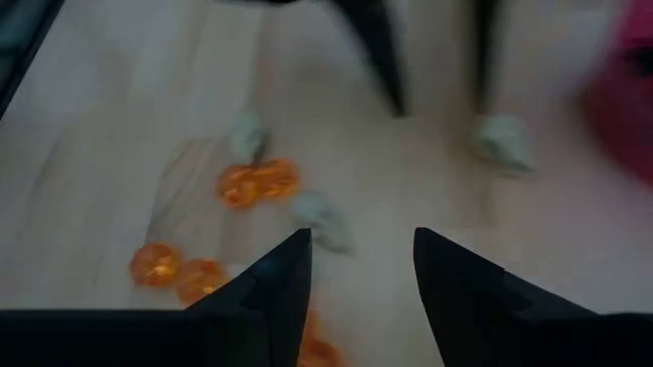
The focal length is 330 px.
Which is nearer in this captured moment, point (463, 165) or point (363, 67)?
point (463, 165)

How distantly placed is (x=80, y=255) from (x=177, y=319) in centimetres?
20.6

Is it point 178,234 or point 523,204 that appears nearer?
point 523,204

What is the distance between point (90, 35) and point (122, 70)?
6.3 cm

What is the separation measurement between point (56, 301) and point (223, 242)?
10.0cm

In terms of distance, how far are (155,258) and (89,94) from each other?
15.6cm

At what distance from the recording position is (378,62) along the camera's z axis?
16.7cm

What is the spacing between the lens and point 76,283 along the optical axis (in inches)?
7.32

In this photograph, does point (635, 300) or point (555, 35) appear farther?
point (555, 35)

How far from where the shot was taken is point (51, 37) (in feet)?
0.932

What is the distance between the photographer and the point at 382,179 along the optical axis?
181 mm

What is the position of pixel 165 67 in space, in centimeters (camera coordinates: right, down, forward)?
(-12.3, -8.7, 24.6)

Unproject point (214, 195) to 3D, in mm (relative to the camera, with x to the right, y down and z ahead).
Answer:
(-68, 6, 194)

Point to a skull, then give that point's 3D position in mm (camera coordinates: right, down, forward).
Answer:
[321,216], at (-4, 16, 162)

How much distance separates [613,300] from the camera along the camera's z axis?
14.1 cm

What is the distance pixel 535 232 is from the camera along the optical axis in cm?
15.7

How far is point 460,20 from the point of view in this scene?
0.219 meters

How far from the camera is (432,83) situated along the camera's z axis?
202 millimetres
